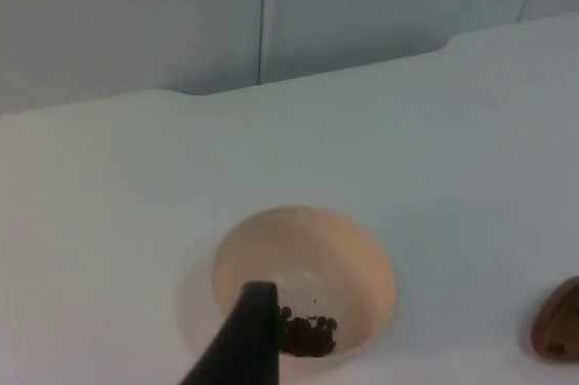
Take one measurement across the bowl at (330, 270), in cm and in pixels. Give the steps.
True size ≈ 14.3 cm
Edges: (221, 242), (393, 307)
Apparent size = sqrt((393 - 221)^2 + (307 - 242)^2) = 184 px
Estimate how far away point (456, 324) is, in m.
0.551
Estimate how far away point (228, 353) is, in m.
0.089
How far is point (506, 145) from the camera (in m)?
0.730
